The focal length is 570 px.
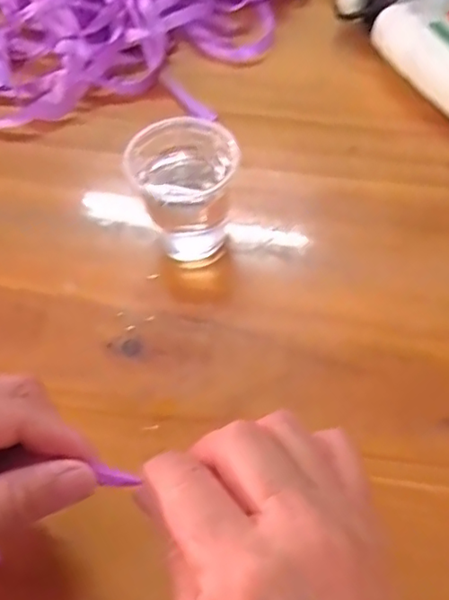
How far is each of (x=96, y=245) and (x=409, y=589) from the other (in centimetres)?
26.8

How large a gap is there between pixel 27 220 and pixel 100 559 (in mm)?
222

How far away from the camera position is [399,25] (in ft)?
1.417

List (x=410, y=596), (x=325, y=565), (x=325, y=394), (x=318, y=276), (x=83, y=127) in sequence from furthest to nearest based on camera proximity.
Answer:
(x=83, y=127) → (x=318, y=276) → (x=325, y=394) → (x=410, y=596) → (x=325, y=565)

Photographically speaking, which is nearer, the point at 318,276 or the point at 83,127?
the point at 318,276

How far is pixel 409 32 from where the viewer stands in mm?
426

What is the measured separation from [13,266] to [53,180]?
0.074 metres

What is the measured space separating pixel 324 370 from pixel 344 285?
0.186ft

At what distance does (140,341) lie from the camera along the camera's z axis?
33.9cm

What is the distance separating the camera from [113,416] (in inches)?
12.28

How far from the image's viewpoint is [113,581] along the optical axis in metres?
0.319

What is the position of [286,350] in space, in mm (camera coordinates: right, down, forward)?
(36, 29, 328)

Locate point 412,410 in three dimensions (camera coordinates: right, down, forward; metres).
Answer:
(0.100, 0.059, 0.301)

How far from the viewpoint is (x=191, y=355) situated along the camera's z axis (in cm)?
33.2

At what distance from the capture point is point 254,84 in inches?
18.33

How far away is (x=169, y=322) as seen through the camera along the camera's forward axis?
0.347 m

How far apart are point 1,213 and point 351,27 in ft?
1.014

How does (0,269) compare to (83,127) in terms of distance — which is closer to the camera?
(0,269)

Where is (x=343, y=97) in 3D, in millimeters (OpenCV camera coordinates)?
(94, -160, 460)

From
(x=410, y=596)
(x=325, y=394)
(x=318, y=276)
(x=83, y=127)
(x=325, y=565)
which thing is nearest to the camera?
(x=325, y=565)

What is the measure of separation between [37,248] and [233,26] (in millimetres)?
263

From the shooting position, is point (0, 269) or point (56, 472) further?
point (0, 269)

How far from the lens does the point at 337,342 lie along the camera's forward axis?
327 mm
